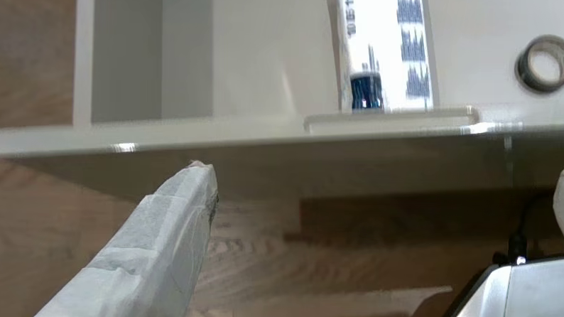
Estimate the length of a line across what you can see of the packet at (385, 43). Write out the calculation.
Real size: about 9.3 cm
Endpoints: (342, 48), (426, 40)
Size in the image = sqrt((426 - 342)^2 + (48 - 40)^2) = 84 px
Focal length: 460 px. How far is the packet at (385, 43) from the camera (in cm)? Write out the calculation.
Distance = focal length * real size / size in the image = 460 * 9.3 / 84 = 50.9 cm
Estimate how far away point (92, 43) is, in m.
0.365
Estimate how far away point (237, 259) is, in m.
0.876
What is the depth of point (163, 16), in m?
0.536
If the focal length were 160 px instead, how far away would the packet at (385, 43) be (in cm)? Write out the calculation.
Distance = focal length * real size / size in the image = 160 * 9.3 / 84 = 17.7 cm
